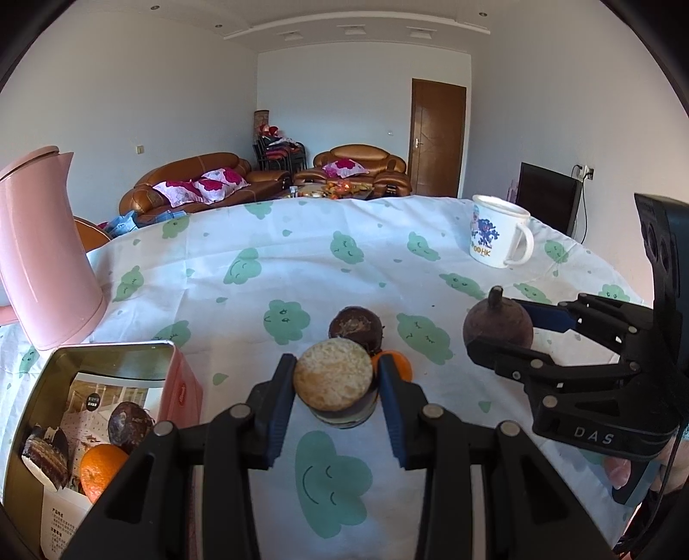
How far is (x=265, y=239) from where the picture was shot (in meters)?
0.35

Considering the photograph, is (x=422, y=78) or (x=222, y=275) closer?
(x=222, y=275)

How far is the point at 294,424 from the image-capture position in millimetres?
154

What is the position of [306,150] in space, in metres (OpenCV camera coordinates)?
(-0.503, -2.340, 3.810)

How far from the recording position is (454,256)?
14.87 inches

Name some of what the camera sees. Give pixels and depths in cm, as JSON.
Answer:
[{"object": "beet", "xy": [498, 325], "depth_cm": 13.5}, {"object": "short dark cylinder chunk", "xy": [333, 381], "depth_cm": 10.2}, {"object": "dark brown round fruit", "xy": [356, 328], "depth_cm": 20.3}]

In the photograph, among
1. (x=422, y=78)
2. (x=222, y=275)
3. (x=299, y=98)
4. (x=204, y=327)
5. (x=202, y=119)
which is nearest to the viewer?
(x=204, y=327)

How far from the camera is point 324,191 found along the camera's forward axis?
6.598ft

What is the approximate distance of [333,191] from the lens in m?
1.96

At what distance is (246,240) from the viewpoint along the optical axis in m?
0.34

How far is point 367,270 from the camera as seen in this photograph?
323 mm

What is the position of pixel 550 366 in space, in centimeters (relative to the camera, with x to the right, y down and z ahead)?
(10.2, 3.4, 9.2)

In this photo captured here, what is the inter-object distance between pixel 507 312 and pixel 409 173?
167.88 inches

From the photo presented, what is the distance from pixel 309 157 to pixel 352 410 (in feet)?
14.61

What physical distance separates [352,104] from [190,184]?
2826 millimetres

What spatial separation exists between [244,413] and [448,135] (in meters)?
4.49

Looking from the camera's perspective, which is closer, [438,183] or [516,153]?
[516,153]

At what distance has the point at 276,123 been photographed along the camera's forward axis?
365.0 cm
